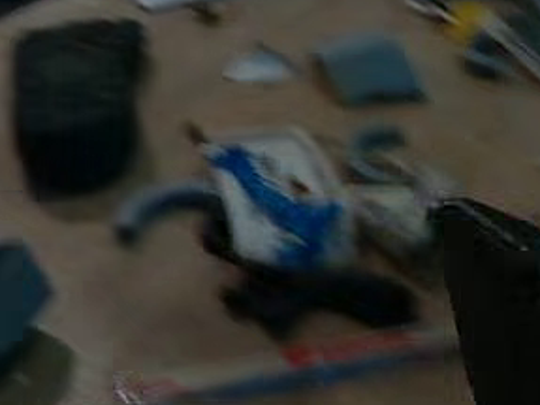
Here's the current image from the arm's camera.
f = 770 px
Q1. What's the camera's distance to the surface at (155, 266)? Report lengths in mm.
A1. Around 347 millimetres

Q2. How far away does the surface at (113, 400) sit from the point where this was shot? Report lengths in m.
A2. Around 0.28 metres

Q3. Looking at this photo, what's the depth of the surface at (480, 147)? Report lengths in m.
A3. Around 0.42 metres

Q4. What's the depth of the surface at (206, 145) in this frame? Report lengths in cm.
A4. Around 43 centimetres

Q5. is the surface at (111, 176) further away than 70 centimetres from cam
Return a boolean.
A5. False

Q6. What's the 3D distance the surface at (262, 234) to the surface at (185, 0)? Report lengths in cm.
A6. Around 37 centimetres

